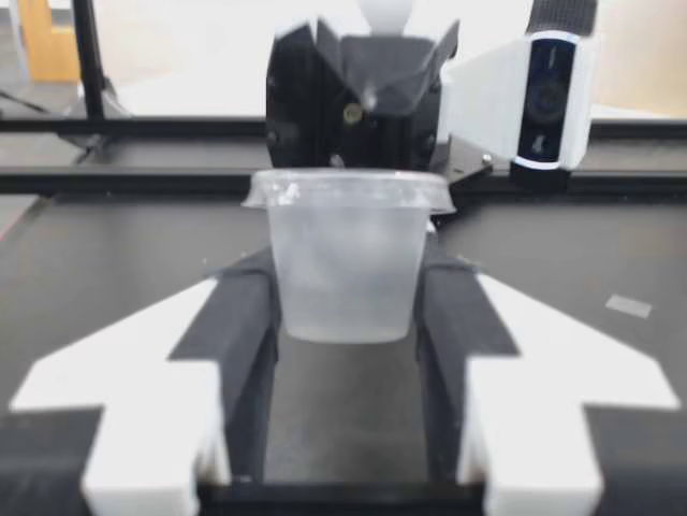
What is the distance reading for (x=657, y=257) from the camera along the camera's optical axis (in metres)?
0.551

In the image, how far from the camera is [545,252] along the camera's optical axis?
557 millimetres

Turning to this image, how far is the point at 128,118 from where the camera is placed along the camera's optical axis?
2.709 ft

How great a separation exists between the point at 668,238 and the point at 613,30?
384mm

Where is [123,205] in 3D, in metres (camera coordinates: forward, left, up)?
(0.636, 0.201, 0.058)

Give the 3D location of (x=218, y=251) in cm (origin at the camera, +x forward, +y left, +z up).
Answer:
(55.2, 9.8, 1.4)

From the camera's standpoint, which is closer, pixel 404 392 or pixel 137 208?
pixel 404 392

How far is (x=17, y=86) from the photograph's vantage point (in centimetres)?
425.8

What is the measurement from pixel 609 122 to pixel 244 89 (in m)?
0.450

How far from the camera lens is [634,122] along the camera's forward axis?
832 millimetres

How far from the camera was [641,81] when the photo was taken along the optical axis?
34.55 inches

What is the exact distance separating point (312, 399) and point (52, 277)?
0.245 meters

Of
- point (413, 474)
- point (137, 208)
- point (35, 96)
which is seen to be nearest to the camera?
point (413, 474)

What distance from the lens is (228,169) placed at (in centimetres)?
67.1

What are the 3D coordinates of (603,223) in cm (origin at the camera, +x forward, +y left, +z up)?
(61.2, -23.6, 4.0)

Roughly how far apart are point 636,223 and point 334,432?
1.282ft

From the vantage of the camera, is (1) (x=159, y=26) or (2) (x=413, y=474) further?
(1) (x=159, y=26)

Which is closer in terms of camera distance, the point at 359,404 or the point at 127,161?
the point at 359,404

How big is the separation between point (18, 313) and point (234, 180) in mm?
256

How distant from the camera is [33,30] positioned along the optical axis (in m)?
4.300

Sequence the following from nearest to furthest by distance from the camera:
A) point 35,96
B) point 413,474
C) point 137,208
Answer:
point 413,474
point 137,208
point 35,96

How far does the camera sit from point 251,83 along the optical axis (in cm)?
85.5

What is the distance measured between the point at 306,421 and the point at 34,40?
4654 mm
